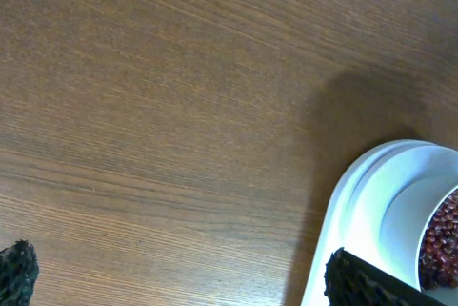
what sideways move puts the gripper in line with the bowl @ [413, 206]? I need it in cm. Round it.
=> 17 centimeters to the right
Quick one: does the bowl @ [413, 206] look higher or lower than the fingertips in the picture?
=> Higher
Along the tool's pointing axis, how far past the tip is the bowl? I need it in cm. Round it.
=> Approximately 12 centimeters
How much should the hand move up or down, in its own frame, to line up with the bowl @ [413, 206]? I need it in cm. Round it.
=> 6 centimeters down
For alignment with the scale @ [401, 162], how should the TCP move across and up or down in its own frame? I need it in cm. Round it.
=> 18 centimeters to the right, then 4 centimeters down
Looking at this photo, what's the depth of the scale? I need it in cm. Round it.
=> Approximately 25 centimeters
